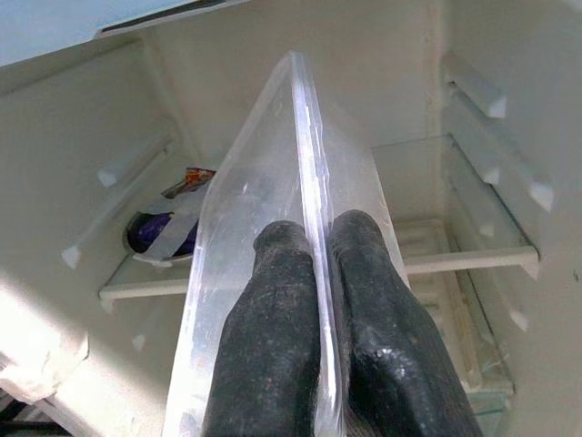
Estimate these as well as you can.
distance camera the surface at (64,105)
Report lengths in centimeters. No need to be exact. About 33cm
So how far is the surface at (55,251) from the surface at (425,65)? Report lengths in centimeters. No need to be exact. About 42cm
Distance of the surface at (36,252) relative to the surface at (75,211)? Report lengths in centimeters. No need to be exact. About 5cm
